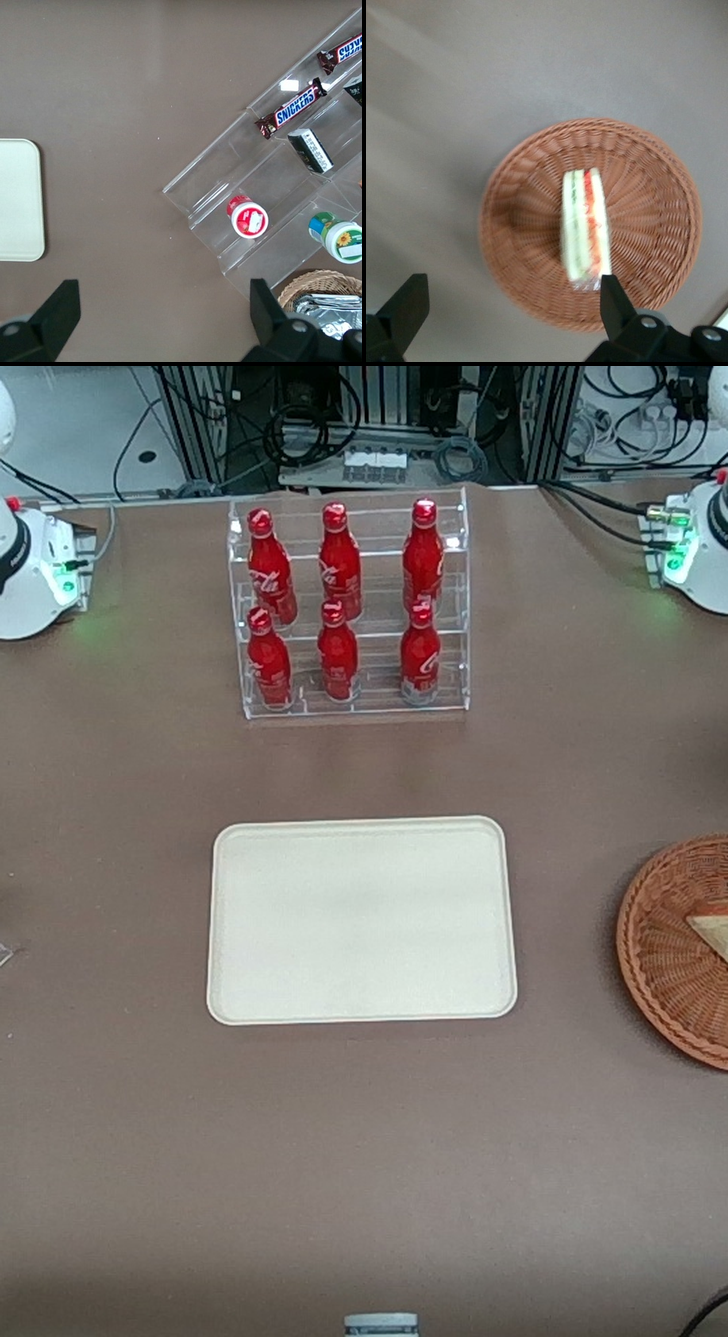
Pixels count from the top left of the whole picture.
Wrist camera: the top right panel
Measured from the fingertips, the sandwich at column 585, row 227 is 197 millimetres away.
